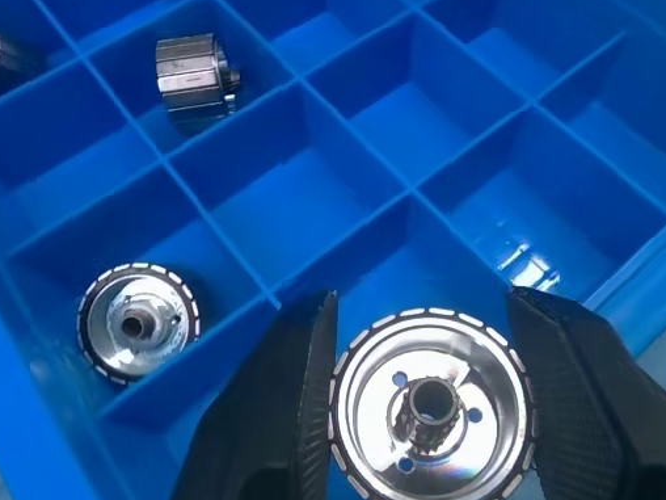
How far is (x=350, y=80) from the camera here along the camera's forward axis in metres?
0.191

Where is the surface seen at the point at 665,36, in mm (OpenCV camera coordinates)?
(110, -71, 164)

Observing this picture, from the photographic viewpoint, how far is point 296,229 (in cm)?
18.4

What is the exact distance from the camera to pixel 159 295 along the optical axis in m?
0.163

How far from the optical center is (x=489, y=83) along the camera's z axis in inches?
6.95

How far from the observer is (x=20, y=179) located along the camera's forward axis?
197mm

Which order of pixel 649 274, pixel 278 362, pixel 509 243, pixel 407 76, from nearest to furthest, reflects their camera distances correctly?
1. pixel 278 362
2. pixel 649 274
3. pixel 509 243
4. pixel 407 76

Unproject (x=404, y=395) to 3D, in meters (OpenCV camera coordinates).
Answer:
(0.013, 0.027, 0.095)

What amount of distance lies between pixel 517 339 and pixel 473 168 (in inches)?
3.25

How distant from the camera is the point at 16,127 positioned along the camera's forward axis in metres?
0.186

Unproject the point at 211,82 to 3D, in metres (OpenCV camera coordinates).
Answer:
(-0.043, -0.060, 0.187)

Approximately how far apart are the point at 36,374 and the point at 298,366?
7.5 cm

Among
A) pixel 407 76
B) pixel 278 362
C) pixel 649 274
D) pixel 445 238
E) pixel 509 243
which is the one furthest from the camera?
pixel 407 76

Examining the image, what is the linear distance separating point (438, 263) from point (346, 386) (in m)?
0.076

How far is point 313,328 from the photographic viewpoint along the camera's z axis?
9.4cm

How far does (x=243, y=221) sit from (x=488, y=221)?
0.087m

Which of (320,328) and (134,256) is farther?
(134,256)

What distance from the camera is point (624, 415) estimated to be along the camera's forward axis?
0.061 m

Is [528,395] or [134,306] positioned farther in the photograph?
[134,306]

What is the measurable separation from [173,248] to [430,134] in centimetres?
10.3

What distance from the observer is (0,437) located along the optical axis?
0.369 ft

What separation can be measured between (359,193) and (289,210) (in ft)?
0.086

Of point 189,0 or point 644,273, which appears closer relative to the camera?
point 644,273
